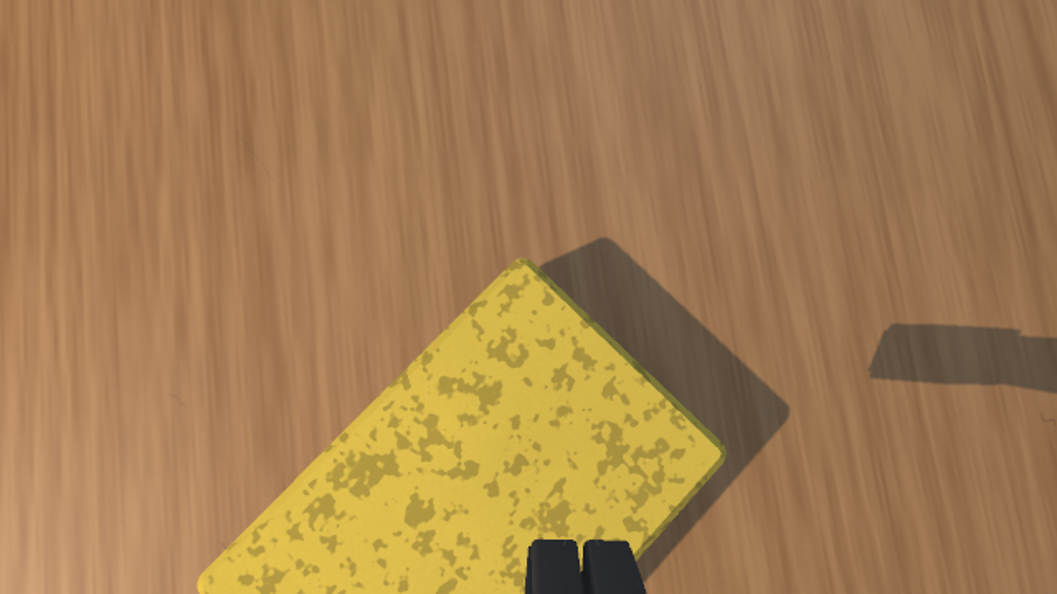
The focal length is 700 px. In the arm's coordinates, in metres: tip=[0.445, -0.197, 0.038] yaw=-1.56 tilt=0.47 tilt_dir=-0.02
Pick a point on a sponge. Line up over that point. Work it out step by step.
Sponge: pixel (483, 461)
Spot straight below the gripper: (547, 508)
Gap right in the picture ~ -0.015 m
Gap up in the picture ~ 0.010 m
Picture right, in the arm's axes = (cos(yaw), sin(yaw)) = (cos(-1.56), sin(-1.56)) = (0.011, -1.000)
Picture up, in the arm's axes = (-sin(yaw), cos(yaw)) = (1.000, 0.011)
Move = gap right * picture right + gap up * picture up = -0.015 * (0.011, -1.000) + 0.010 * (1.000, 0.011) = (0.010, 0.015) m
New position = tip + move = (0.445, -0.197) + (0.010, 0.015) = (0.455, -0.182) m
Length of the move = sqrt(0.010**2 + 0.015**2) = 0.018 m
Lined up already (within 0.02 m)? 0.018 < 0.02, so yes
